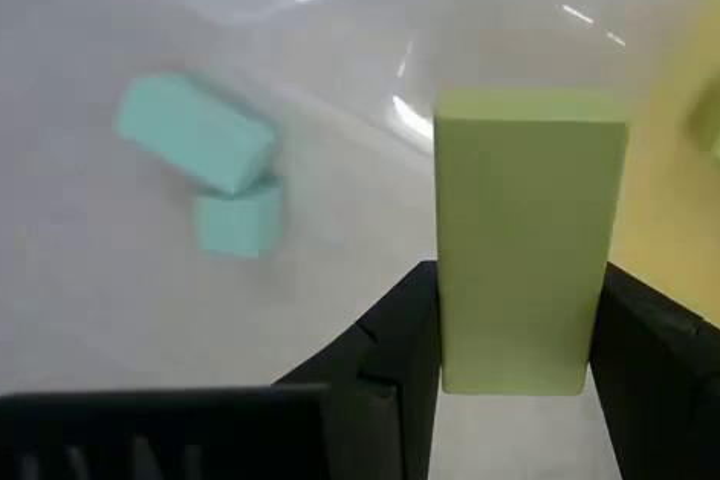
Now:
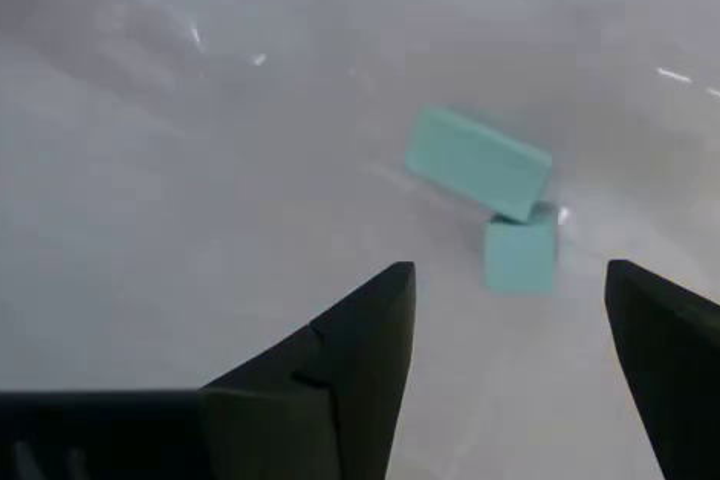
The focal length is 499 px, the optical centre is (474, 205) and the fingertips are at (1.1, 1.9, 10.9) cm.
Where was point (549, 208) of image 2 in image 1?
[274, 177]
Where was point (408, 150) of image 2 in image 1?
[121, 116]
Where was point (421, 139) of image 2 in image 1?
[138, 109]
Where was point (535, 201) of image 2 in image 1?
[251, 172]
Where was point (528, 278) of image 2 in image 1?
[241, 243]
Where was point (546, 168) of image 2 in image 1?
[262, 146]
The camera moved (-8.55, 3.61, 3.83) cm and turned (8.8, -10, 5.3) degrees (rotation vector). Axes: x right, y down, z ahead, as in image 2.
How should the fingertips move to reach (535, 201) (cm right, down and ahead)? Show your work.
Match in image 1: (251, 172)
Lens distortion: small
With the camera's turn undone = (251, 172) rotated by (-8.8, 10, -5.3) degrees = (350, 264)
Shift in x = 350 − 535 = -185 px
Pixels from centre = 350 − 474 = -124 px
Depth = (focal length × move right − pixels from centre × move ahead) / shift = (499 × (-8.55) − (-124) × 3.83) / (-185) = (-4266.45 − (-474.92)) / (-185) = -3791.53 / (-185) = 20.5 cm
Right of the camera = (x − centre x) × depth / focal length = (535 − 474) × 20.5 / 499 = 2.5 cm
Down from the camera = (y − centre y) × depth / focal length = (201 − 205) × 20.5 / 499 = -0.2 cm
From the fingertips = (right, down, depth) − fingertips = (2.5, -0.2, 20.5) − (1.1, 1.9, 10.9) = (1.4, -2.1, 9.6) cm
Would closing now pinch that exact spot? no
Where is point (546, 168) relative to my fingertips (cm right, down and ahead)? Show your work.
Match in image 1: (262, 146)
Lens distortion: small
With the camera's turn undone = (262, 146) rotated by (-8.8, 10, -5.3) degrees = (358, 239)
Shift in x = 358 − 546 = -188 px
Pixels from centre = 358 − 474 = -116 px
Depth = (focal length × move right − pixels from centre × move ahead) / shift = (499 × (-8.55) − (-116) × 3.83) / (-188) = (-4266.45 − (-444.28)) / (-188) = -3822.17 / (-188) = 20.3 cm
Right of the camera = (x − centre x) × depth / focal length = (546 − 474) × 20.3 / 499 = 2.9 cm
Down from the camera = (y − centre y) × depth / focal length = (168 − 205) × 20.3 / 499 = -1.5 cm
From the fingertips = (right, down, depth) − fingertips = (2.9, -1.5, 20.3) − (1.1, 1.9, 10.9) = (1.8, -3.4, 9.4) cm
Would closing now pinch that exact spot? no
